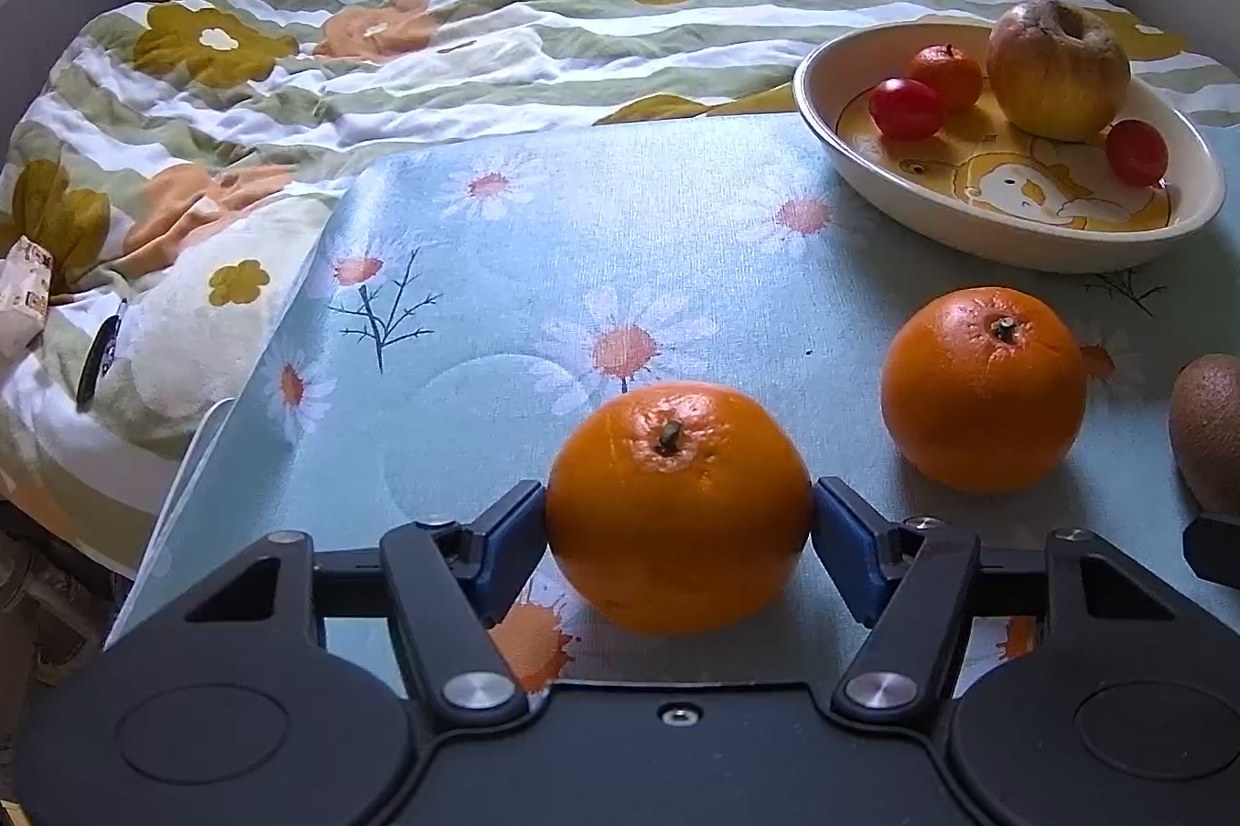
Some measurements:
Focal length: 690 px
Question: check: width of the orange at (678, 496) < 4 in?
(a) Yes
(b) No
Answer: (a) Yes

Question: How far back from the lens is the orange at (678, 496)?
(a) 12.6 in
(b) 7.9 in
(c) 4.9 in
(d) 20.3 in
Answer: (c) 4.9 in

